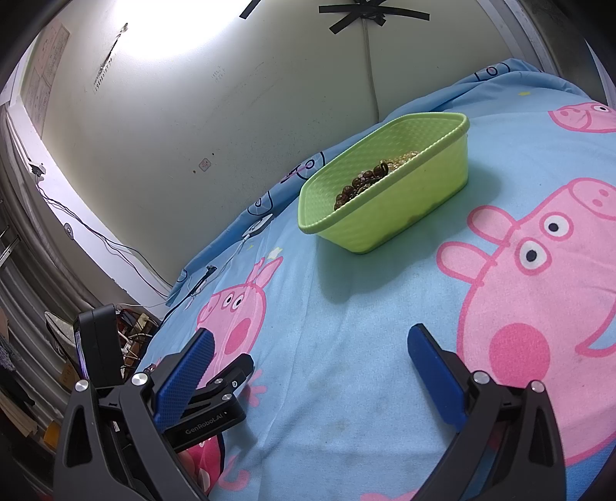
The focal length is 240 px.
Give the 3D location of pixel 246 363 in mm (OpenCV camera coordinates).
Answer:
(-53, 86, 183)

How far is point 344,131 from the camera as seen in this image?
41.6cm

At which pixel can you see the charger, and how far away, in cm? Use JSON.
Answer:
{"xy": [259, 227], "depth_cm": 50.6}

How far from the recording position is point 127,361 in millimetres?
621

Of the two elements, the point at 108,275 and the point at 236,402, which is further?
the point at 108,275

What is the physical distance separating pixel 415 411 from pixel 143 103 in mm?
726

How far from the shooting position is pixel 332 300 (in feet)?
0.620

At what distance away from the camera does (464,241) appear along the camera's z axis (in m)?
0.132

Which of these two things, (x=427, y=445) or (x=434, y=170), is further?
(x=434, y=170)

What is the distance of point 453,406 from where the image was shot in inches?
2.41

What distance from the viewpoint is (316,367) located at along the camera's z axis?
15.0 centimetres

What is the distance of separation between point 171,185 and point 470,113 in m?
0.688

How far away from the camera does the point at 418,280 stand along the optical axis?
0.142 metres

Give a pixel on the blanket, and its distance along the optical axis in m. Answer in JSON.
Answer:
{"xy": [347, 328], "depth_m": 0.157}

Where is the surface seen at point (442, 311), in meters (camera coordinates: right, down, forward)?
(0.075, 0.028, 0.114)

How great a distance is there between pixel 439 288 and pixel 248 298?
0.796ft

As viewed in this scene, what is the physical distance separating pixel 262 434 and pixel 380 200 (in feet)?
0.608

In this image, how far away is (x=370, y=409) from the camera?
0.105 m

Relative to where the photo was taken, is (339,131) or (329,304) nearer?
(329,304)
